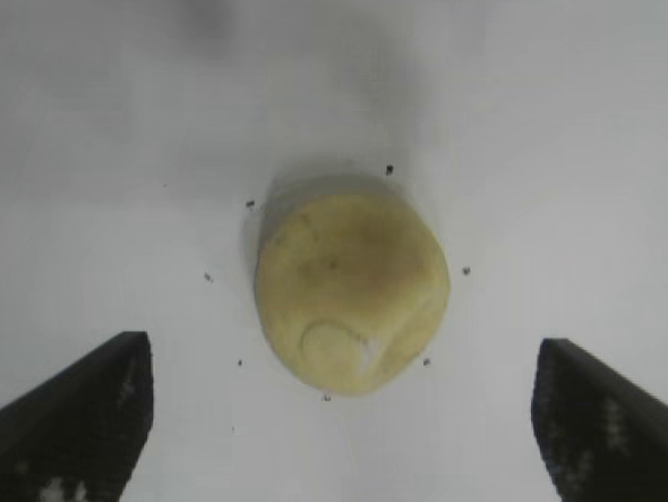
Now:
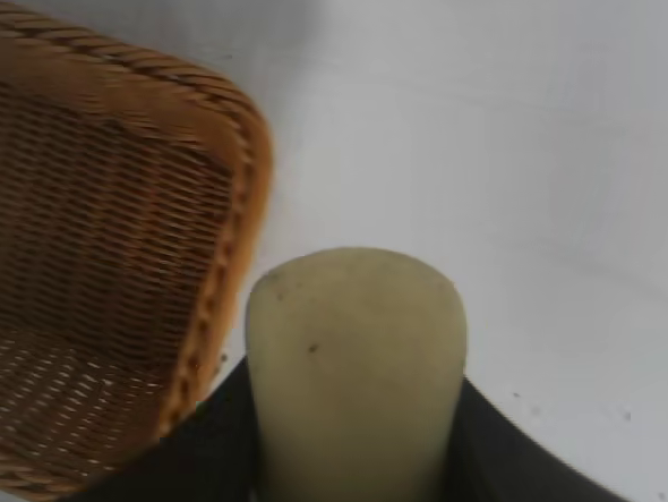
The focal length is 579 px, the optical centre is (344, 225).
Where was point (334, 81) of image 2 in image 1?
out of view
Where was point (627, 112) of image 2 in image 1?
out of view
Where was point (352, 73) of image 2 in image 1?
out of view
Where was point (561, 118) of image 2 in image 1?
out of view
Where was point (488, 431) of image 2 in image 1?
on the gripper
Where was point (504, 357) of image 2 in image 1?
[143, 120]
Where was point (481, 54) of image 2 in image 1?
out of view
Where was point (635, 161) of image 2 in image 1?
out of view
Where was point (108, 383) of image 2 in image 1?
out of view
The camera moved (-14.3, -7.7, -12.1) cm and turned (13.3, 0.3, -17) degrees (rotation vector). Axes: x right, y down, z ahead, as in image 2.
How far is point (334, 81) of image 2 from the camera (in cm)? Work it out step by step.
Same point in image 1: out of view, so can't triangulate
Depth by eye ≈ 31.0 cm
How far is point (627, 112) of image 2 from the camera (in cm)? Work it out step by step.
Same point in image 1: out of view, so can't triangulate
Depth by eye ≈ 30.6 cm
